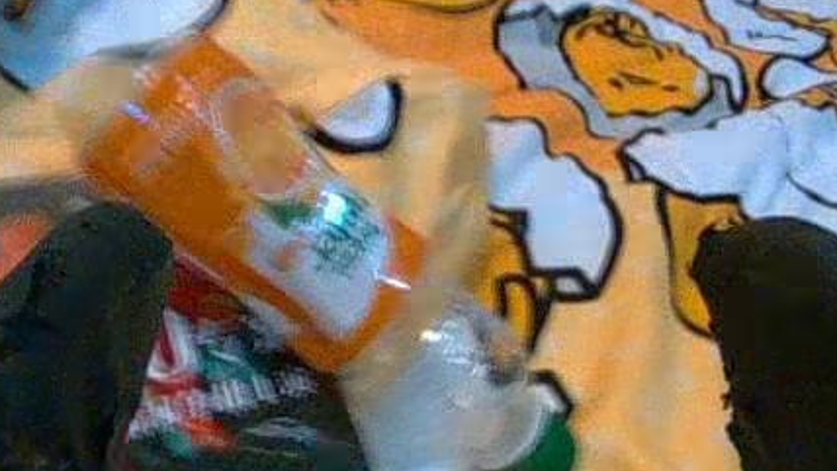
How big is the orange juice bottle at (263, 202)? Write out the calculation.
Physical size ≈ 9.2 cm
Edges: (136, 94), (396, 316)
Size in the image = √((396 − 136)² + (316 − 94)²) = 342 px
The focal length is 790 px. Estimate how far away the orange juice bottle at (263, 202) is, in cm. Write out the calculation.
Distance from the camera = focal length × physical size ÷ size in the image = 790 × 9.2 ÷ 342 = 21.3 cm
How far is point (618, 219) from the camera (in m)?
0.365
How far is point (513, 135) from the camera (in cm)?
39.8
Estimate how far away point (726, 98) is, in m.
0.491
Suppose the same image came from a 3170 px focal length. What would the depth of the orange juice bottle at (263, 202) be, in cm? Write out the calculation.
Distance from the camera = focal length × physical size ÷ size in the image = 3170 × 9.2 ÷ 342 = 85.3 cm
